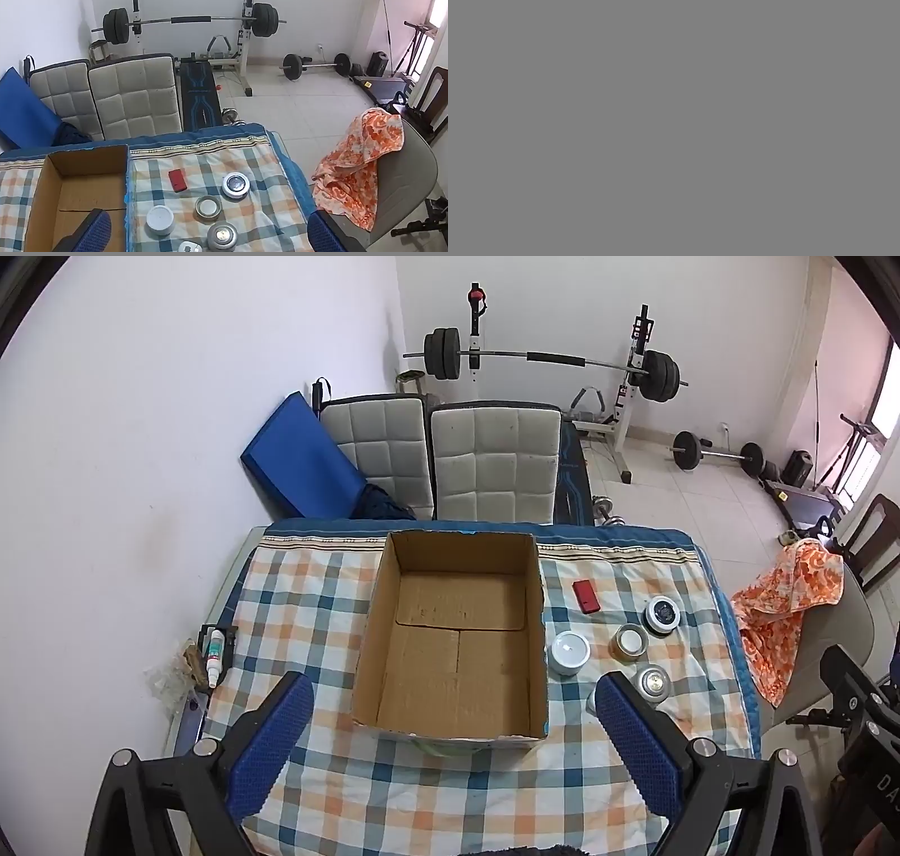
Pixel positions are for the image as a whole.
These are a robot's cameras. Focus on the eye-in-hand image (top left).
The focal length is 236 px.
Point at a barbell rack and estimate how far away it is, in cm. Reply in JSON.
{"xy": [191, 19], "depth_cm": 195.3}
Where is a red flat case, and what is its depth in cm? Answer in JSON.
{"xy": [178, 180], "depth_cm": 66.3}
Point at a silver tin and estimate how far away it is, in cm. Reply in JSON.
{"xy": [222, 239], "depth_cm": 51.2}
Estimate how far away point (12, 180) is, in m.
0.619
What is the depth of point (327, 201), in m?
0.959
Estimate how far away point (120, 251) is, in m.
0.501
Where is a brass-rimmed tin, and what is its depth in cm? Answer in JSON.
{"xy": [208, 207], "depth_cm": 59.2}
